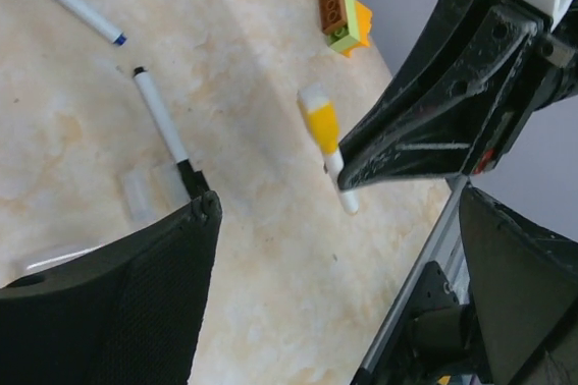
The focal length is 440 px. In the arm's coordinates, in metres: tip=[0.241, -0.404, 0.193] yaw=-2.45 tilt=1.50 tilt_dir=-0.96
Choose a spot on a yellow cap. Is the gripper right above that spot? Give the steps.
Yellow cap: at (320, 123)
Where the gripper would land: (105, 291)
Gap right in the picture ≈ 0.011 m
Gap up in the picture ≈ 0.048 m
Picture right, in the arm's axes = (cos(yaw), sin(yaw)) = (cos(-2.45), sin(-2.45)) = (-0.770, -0.638)
Picture up, in the arm's axes = (-sin(yaw), cos(yaw)) = (0.638, -0.770)
Move = gap right × picture right + gap up × picture up = 0.011 × (-0.770, -0.638) + 0.048 × (0.638, -0.770) = (0.022, -0.044) m
New position = tip + move = (0.241, -0.404) + (0.022, -0.044) = (0.263, -0.448) m
Distance to move = √(0.022² + (-0.044)²) = 0.049 m
Lined up (within 0.02 m)? 0.049 ≥ 0.02, so no
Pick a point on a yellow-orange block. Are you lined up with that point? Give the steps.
Yellow-orange block: at (364, 21)
Where the gripper would land: (105, 291)
Gap right in the picture ≈ 0.190 m
Gap up in the picture ≈ 0.356 m
Picture right, in the arm's axes = (cos(yaw), sin(yaw)) = (cos(-2.45), sin(-2.45)) = (-0.770, -0.638)
Picture up, in the arm's axes = (-sin(yaw), cos(yaw)) = (0.638, -0.770)
Move = gap right × picture right + gap up × picture up = 0.190 × (-0.770, -0.638) + 0.356 × (0.638, -0.770) = (0.081, -0.395) m
New position = tip + move = (0.241, -0.404) + (0.081, -0.395) = (0.322, -0.799) m
Distance to move = √(0.081² + (-0.395)²) = 0.403 m
Lined up (within 0.02 m)? 0.403 ≥ 0.02, so no
